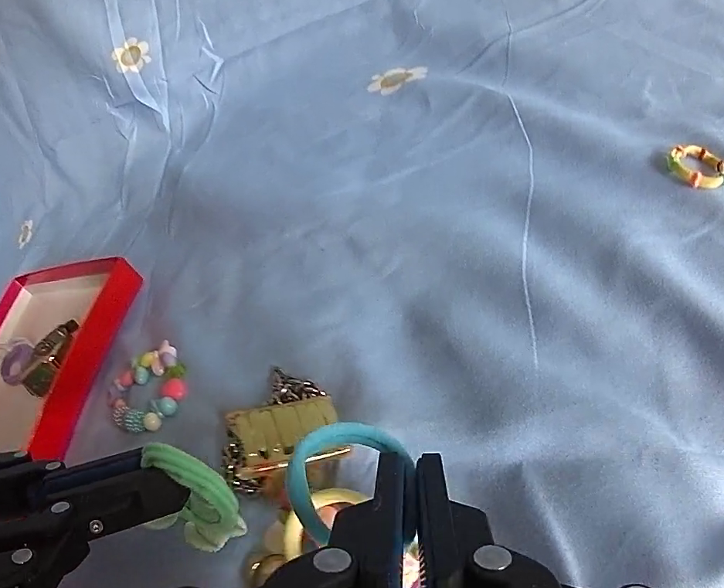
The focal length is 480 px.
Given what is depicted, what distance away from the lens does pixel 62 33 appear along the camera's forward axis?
439 millimetres

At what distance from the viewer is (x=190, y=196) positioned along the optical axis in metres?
0.36

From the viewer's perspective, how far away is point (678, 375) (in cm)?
12.4

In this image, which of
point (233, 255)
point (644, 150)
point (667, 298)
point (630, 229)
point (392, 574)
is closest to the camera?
point (392, 574)

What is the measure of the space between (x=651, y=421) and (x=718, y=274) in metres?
0.06

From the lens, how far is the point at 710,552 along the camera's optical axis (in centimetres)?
8.7

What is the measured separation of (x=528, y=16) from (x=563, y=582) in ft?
1.16

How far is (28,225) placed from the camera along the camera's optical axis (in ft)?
1.89

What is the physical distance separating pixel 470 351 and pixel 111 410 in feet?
0.69

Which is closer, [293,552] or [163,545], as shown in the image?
[293,552]

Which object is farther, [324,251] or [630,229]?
[324,251]

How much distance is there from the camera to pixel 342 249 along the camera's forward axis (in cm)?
23.4

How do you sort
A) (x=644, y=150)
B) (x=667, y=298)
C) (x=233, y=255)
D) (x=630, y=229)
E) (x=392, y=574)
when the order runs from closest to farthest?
(x=392, y=574) → (x=667, y=298) → (x=630, y=229) → (x=644, y=150) → (x=233, y=255)

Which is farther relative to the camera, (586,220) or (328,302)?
(328,302)

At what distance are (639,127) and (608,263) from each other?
3.96 inches

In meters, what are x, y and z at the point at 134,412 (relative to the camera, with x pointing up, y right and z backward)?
(-0.061, -0.124, -0.230)

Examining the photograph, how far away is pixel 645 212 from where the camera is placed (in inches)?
6.53

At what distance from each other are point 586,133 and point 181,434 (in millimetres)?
249

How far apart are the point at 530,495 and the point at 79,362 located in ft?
0.88

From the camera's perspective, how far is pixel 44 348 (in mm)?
321

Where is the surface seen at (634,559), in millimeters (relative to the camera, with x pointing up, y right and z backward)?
(-69, 72, -96)

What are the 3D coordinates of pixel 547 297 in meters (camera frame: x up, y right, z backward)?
(-0.001, 0.067, -0.163)

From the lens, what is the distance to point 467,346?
6.61 inches
